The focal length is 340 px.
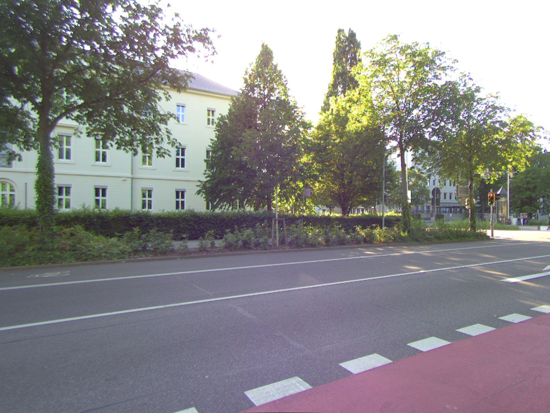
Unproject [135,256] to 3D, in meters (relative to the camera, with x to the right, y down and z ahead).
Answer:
(-4.63, 1.60, 11.35)

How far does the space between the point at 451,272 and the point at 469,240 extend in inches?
497

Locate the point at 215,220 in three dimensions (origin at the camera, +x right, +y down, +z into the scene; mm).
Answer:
(-3372, 735, 19344)

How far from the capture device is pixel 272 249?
1395 cm

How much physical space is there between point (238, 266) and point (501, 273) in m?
6.66

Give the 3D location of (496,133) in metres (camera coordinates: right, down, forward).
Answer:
(15.19, -4.83, 22.78)

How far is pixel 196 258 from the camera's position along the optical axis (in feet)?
37.2

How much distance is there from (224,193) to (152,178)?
37.9ft

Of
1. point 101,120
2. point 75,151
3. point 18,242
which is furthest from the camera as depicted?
point 75,151

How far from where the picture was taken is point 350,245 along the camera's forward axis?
16.0 meters

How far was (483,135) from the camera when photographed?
886 inches

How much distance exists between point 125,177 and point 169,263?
910 inches

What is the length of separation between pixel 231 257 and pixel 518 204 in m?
58.9

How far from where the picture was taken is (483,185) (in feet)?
235

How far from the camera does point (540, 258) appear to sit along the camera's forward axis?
1046cm

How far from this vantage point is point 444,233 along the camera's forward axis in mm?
20180

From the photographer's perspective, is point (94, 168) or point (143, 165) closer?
point (94, 168)

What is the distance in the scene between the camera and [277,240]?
16.3 m

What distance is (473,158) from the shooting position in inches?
903

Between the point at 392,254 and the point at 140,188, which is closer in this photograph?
the point at 392,254

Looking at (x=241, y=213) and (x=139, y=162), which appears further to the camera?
(x=139, y=162)

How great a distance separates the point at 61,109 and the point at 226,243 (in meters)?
7.31

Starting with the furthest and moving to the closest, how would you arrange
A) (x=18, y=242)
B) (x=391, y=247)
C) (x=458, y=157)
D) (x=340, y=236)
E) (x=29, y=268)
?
1. (x=458, y=157)
2. (x=340, y=236)
3. (x=391, y=247)
4. (x=18, y=242)
5. (x=29, y=268)
